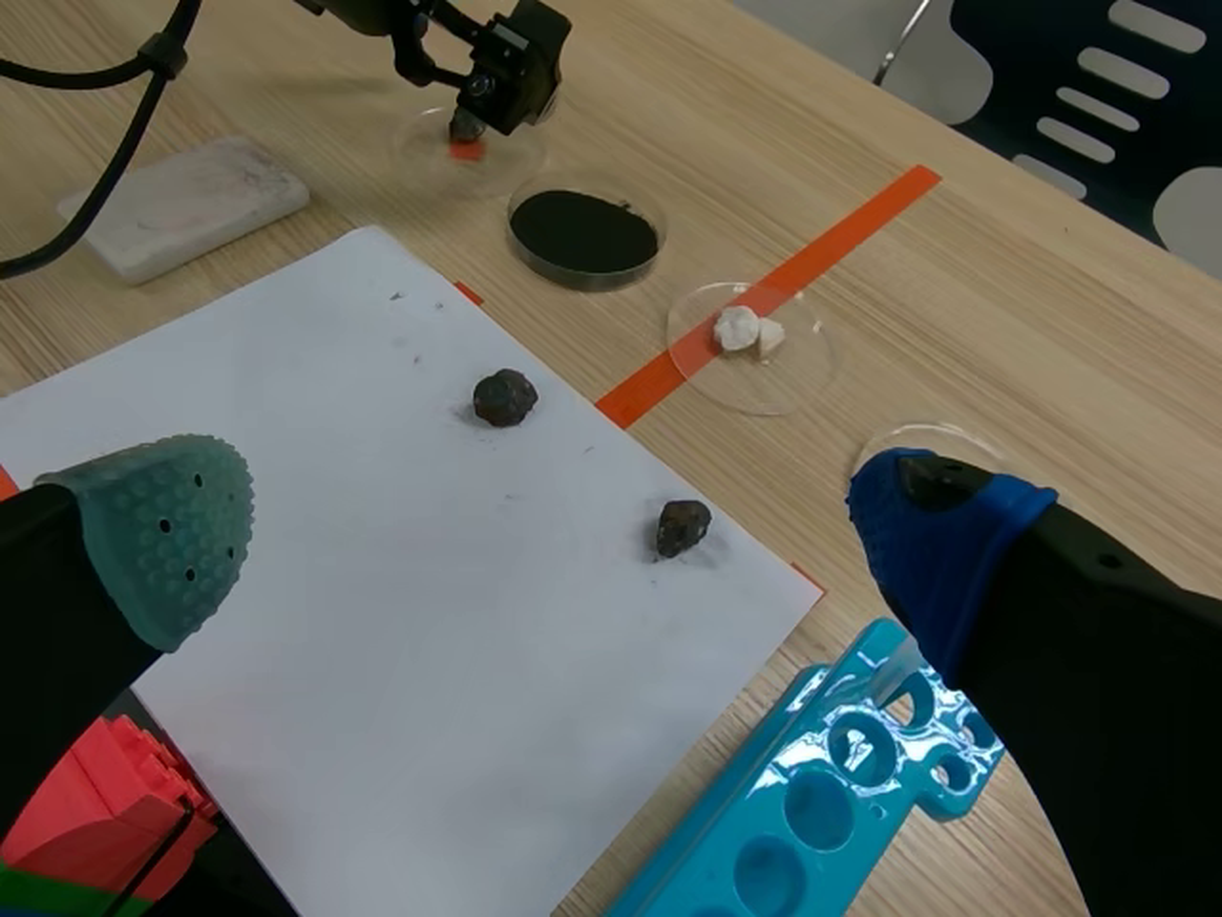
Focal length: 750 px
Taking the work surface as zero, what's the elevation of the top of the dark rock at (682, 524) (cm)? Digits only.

1.9

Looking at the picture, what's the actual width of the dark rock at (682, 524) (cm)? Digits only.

2.0

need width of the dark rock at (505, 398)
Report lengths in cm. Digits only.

2.4

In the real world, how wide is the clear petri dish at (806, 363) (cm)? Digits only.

9.1

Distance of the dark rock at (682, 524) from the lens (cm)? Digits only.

30.2

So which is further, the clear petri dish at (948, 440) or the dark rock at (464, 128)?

dark rock

